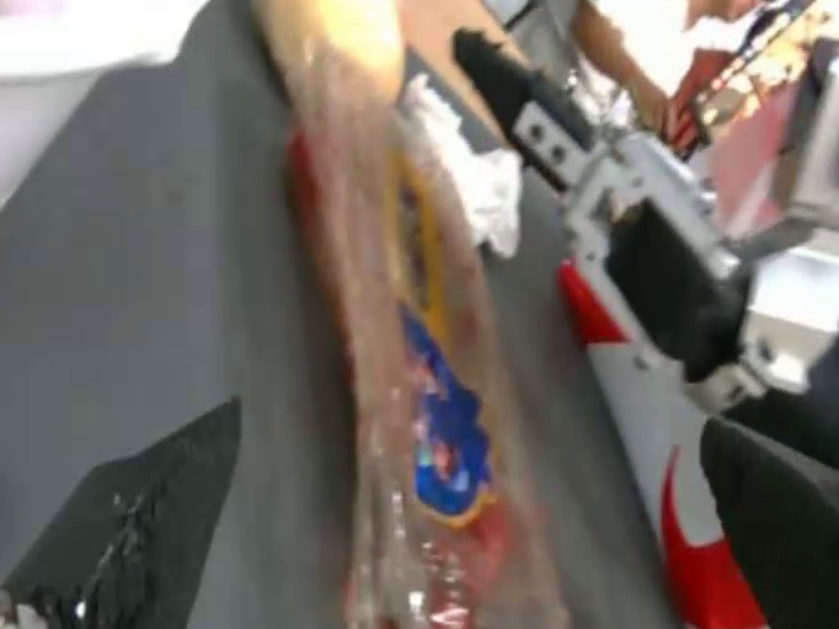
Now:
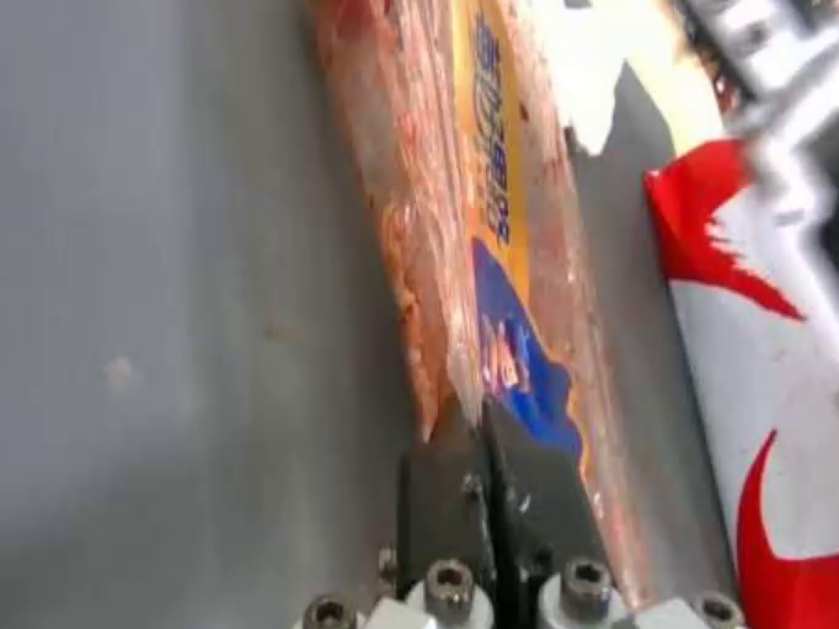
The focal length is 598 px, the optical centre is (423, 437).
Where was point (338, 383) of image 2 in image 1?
[338, 432]
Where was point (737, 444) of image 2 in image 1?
[649, 465]
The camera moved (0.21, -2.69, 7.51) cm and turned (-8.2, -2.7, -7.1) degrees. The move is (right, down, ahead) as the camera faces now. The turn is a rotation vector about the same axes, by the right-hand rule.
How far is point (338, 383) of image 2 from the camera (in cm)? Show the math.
Match in image 1: (338, 432)
Lens distortion: small, but non-square pixels can throw off triangulation
Depth: about 14.9 cm
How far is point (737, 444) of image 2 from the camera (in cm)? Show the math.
Match in image 1: (649, 465)
Lens distortion: small
Without the rotation = (649, 465) rotated by (8.2, 2.7, 7.1) degrees = (682, 409)
Shift in x = 682 - 737 = -55 px
Pixels from centre = 682 - 423 = 259 px
Depth = (focal length * move right - pixels from centre * move ahead) / shift = (598 * 0.21 - 259 * 7.51) / (-55) = (125.58 - 1945.09) / (-55) = -1819.51 / (-55) = 33.1 cm
